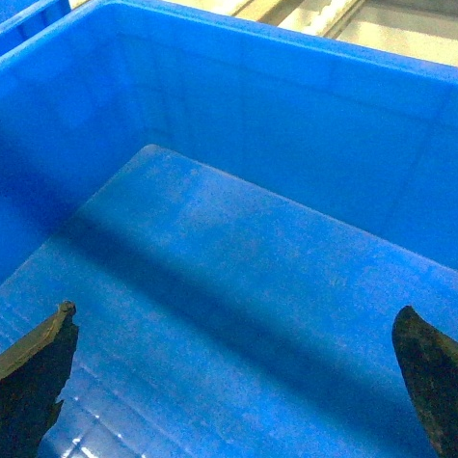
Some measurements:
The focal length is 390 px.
Q: The wide blue box located at 330,168, left of the hand or right of it? Answer in JSON.
A: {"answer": "right"}
Q: In the approach direction, what's the distance between the fingertips and the wide blue box located at 330,168, in centimetres? Answer in JSON.
A: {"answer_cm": 21.9}
